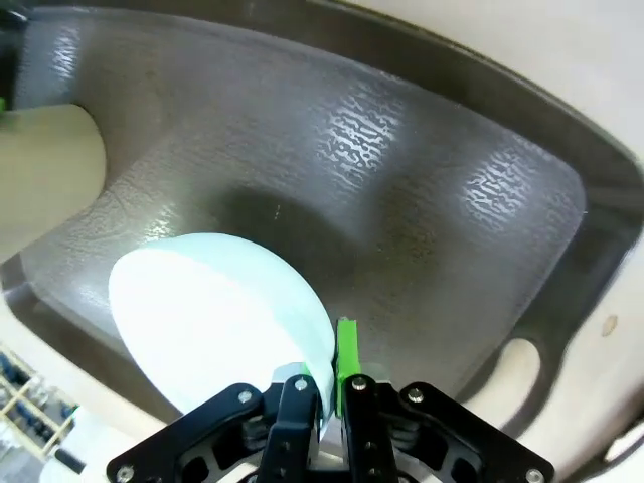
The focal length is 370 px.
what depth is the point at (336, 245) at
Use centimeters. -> 17.0 centimeters
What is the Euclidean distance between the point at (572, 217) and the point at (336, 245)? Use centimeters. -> 11.1 centimeters
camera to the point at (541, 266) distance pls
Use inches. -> 6.0 inches
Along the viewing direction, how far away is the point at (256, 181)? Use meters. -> 0.165 meters
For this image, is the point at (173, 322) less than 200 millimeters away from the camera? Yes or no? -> yes
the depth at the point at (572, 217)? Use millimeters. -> 139 millimeters
